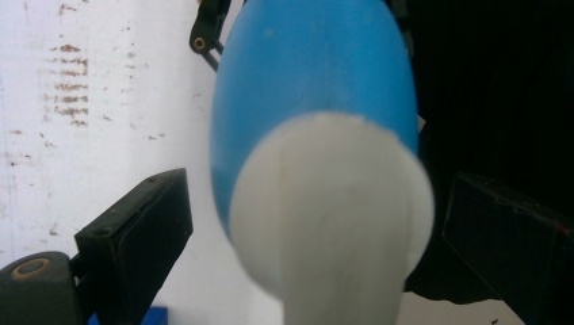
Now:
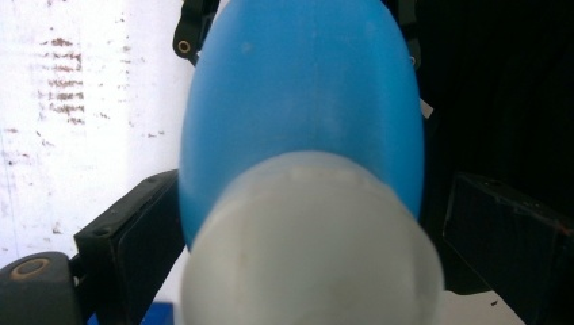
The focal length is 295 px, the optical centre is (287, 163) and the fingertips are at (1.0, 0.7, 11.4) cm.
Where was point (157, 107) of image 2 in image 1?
[158, 110]
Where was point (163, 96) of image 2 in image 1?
[164, 100]
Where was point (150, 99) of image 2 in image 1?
[152, 102]
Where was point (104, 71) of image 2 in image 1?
[109, 75]
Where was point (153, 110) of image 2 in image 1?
[154, 113]
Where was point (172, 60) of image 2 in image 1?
[174, 66]
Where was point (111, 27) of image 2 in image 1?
[118, 35]
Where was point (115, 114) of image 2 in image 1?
[118, 116]
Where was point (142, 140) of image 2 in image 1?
[143, 142]
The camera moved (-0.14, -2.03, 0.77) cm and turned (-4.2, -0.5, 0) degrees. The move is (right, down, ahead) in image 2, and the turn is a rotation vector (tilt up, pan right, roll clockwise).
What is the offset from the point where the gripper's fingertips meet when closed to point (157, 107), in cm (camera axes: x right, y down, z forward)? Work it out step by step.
In image 1: (158, 110)
Lens distortion: small
Corrected for the turn = (158, 110) rotated by (4.2, 0.5, 0) degrees = (159, 88)
Parallax in y = 88 - 107 = -19 px
Pixels from centre = 88 - 163 = -75 px
Depth = (focal length * move down - pixels from centre * move ahead) / parallax = (295 * (-2.03) - (-75) * 0.77) / (-19) = (-598.85 - (-57.75)) / (-19) = -541.1 / (-19) = 28.5 cm
Right of the camera = (x - centre x) * depth / focal length = (157 - 287) * 28.5 / 295 = -12.6 cm
Down from the camera = (y - centre y) * depth / focal length = (107 - 163) * 28.5 / 295 = -5.4 cm
Offset = (right, down, depth) - fingertips = (-12.6, -5.4, 28.5) - (1.0, 0.7, 11.4) = (-13.6, -6.1, 17.1) cm
Between the fingers? no
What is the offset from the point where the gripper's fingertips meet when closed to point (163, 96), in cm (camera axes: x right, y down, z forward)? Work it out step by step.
In image 1: (164, 100)
Lens distortion: small
Corrected for the turn = (164, 100) rotated by (4.2, 0.5, 0) degrees = (165, 77)
Parallax in y = 77 - 96 = -19 px
Pixels from centre = 77 - 163 = -86 px
Depth = (focal length * move down - pixels from centre * move ahead) / parallax = (295 * (-2.03) - (-86) * 0.77) / (-19) = (-598.85 - (-66.22)) / (-19) = -532.63 / (-19) = 28.0 cm
Right of the camera = (x - centre x) * depth / focal length = (163 - 287) * 28.0 / 295 = -11.8 cm
Down from the camera = (y - centre y) * depth / focal length = (96 - 163) * 28.0 / 295 = -6.4 cm
Offset = (right, down, depth) - fingertips = (-11.8, -6.4, 28.0) - (1.0, 0.7, 11.4) = (-12.8, -7.1, 16.6) cm
Between the fingers? no
